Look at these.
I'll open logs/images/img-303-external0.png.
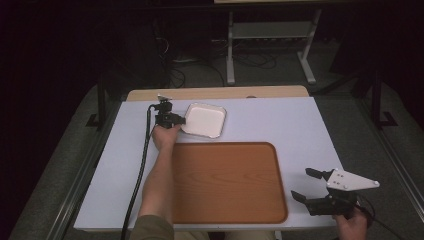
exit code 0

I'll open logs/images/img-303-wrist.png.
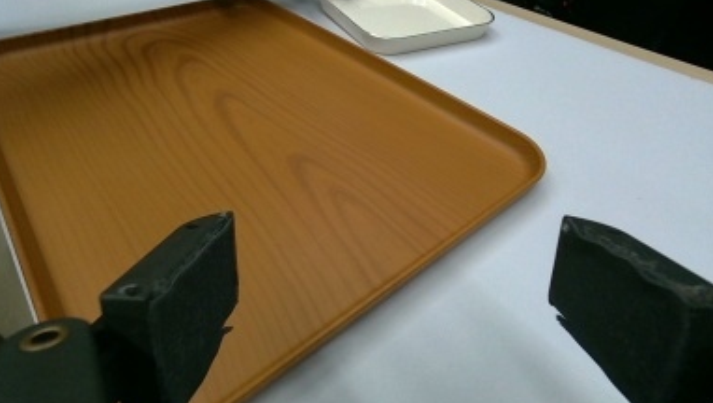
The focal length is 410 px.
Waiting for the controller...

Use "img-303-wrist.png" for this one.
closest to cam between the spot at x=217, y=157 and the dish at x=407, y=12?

The spot at x=217, y=157.

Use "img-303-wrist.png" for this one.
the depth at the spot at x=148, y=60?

339 millimetres.

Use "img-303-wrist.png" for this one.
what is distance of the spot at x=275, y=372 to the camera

153 millimetres.

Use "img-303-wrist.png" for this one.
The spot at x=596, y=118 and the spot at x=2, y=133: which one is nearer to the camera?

The spot at x=2, y=133.

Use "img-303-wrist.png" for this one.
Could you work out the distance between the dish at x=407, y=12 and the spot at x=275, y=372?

411 millimetres.

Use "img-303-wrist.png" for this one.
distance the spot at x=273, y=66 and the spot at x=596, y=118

259 millimetres.

